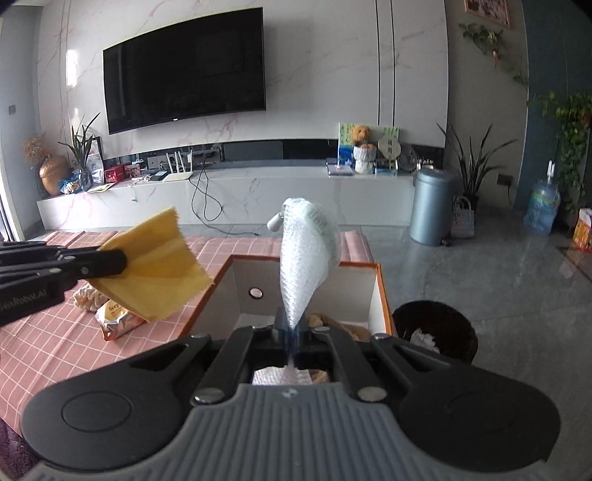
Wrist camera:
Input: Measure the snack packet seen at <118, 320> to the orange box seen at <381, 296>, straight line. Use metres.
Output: The real-world distance between the snack packet seen at <118, 320> and the orange box seen at <381, 296> is approximately 0.40 m.
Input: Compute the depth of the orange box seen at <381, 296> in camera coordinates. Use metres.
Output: Along the camera's viewing axis, the orange box seen at <381, 296> is 0.32 m out.
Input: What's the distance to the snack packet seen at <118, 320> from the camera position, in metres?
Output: As far as I can tell, the snack packet seen at <118, 320> is 0.38 m from the camera.
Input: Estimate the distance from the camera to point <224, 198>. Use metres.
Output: The distance between the lens and point <224, 198> is 1.60 m.
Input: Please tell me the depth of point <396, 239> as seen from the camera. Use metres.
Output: Relative to the camera, point <396, 239> sits at a depth of 1.49 m.
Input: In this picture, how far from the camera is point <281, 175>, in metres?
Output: Seen from the camera, point <281, 175> lies at a depth of 1.54 m.
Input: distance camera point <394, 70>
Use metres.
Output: Relative to the camera, point <394, 70> sits at a depth of 1.35 m.
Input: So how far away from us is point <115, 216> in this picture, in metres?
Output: The distance from the camera to point <115, 216> is 1.70 m.
